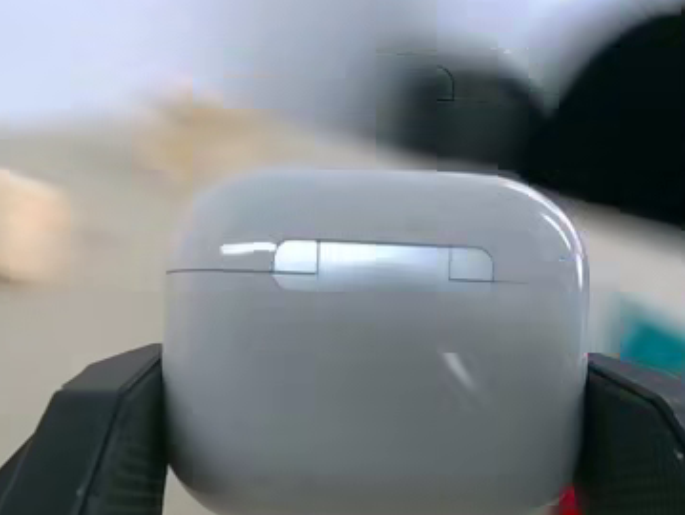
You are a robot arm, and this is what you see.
The real-world distance between the white case seen at (x=378, y=351) and pixel (x=668, y=430) is approximately 0.032 m.
The 3D distance between pixel (x=407, y=479) and pixel (x=388, y=380) comes to 0.012 m.
distance from pixel (x=277, y=460) to pixel (x=237, y=386) is roughly 0.010 m
The photo places the white case seen at (x=378, y=351) at a depth of 0.087 m.
The estimated depth of pixel (x=407, y=479) from the camera is 0.087 m.
Pixel (x=277, y=460) lies at roughly 0.086 m from the camera.
The camera sees pixel (x=497, y=489) at a depth of 0.087 m.
Measured from the camera, pixel (x=388, y=380) is 0.087 m away.
